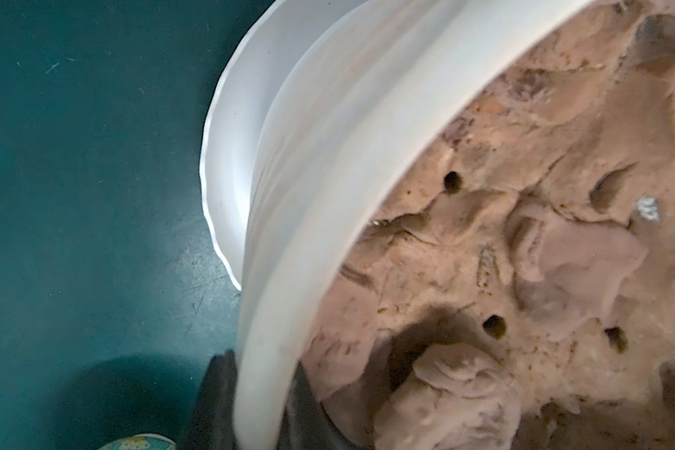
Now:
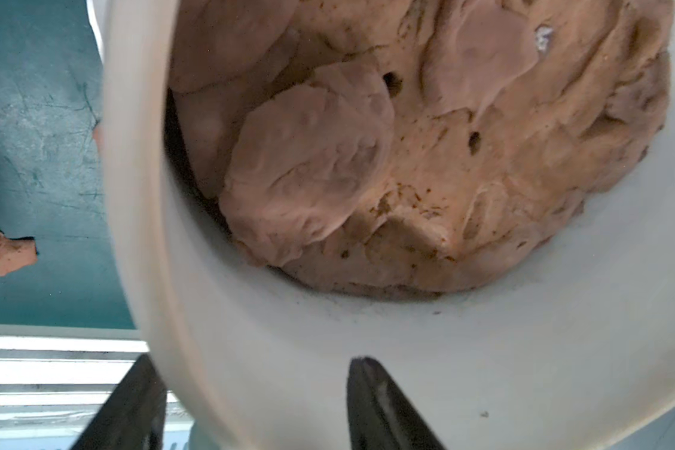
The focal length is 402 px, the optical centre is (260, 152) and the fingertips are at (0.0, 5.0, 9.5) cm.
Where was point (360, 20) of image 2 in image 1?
[436, 299]
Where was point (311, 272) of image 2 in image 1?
out of view
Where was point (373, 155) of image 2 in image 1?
[501, 415]
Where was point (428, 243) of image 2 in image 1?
[624, 427]
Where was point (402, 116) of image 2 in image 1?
[518, 350]
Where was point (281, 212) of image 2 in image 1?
out of view
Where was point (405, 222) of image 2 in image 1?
[584, 413]
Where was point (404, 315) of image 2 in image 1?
out of view
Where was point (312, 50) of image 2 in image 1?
[407, 336]
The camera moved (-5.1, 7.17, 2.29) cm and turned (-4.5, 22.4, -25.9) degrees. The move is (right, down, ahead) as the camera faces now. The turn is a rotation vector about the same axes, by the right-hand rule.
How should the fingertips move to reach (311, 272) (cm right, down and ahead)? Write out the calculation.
Same point in image 1: out of view, so can't triangulate
Depth by eye ≈ 14.4 cm
Right of the camera ≈ 1.8 cm
Down from the camera ≈ 4.0 cm
From the fingertips = (right, down, depth) - fingertips = (1.8, 4.0, 14.4) - (0.0, 5.0, 9.5) = (1.8, -1.0, 4.9) cm
Between the fingers? no
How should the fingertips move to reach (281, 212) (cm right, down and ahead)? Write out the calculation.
Same point in image 1: out of view, so can't triangulate
Depth by eye ≈ 11.5 cm
Right of the camera = (x - centre x) * depth / focal length = (281 - 260) * 11.5 / 402 = 0.6 cm
Down from the camera = (y - centre y) * depth / focal length = (212 - 152) * 11.5 / 402 = 1.7 cm
From the fingertips = (right, down, depth) - fingertips = (0.6, 1.7, 11.5) - (0.0, 5.0, 9.5) = (0.6, -3.3, 2.0) cm
Between the fingers? no
